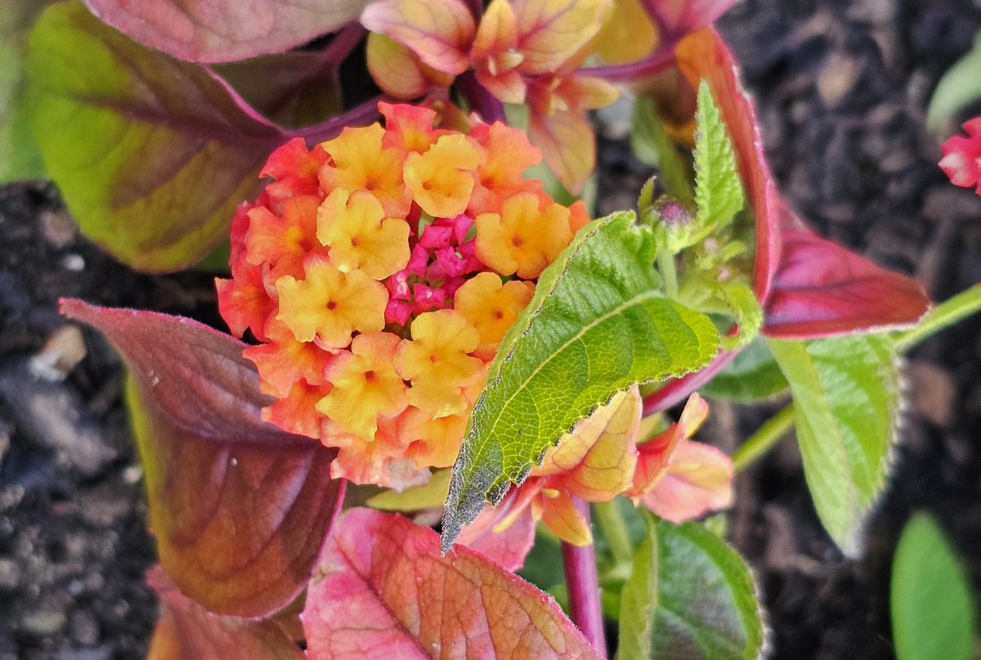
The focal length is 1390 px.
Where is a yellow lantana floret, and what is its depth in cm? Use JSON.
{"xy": [365, 385], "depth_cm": 13.3}
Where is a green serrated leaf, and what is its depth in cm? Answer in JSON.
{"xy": [572, 356], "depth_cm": 12.5}
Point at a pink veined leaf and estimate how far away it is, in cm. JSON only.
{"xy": [217, 464], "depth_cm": 15.5}
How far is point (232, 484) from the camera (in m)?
0.15
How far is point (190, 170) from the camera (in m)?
0.16
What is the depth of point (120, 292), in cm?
18.4
